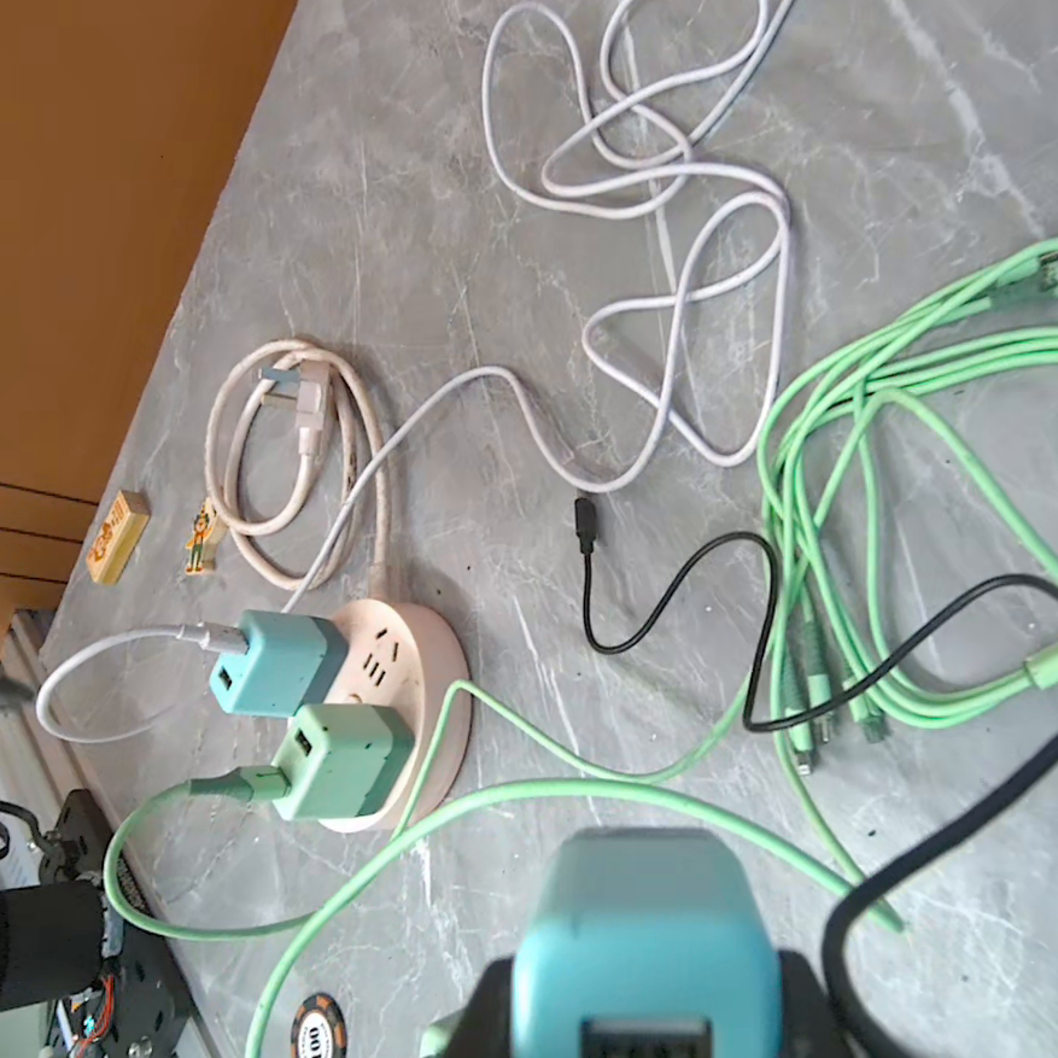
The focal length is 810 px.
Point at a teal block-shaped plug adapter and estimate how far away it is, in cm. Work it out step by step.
Location: (269, 679)
Opposite edges: (273, 715), (283, 613)
Size in the image = √((283 − 273)² + (715 − 613)²) = 102 px
Actual size ≈ 4.5 cm
Distance from the camera = focal length × actual size / size in the image = 810 × 4.5 / 102 = 35.7 cm
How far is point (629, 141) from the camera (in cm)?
38.5
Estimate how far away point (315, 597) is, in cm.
46.0
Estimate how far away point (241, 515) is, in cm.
51.5
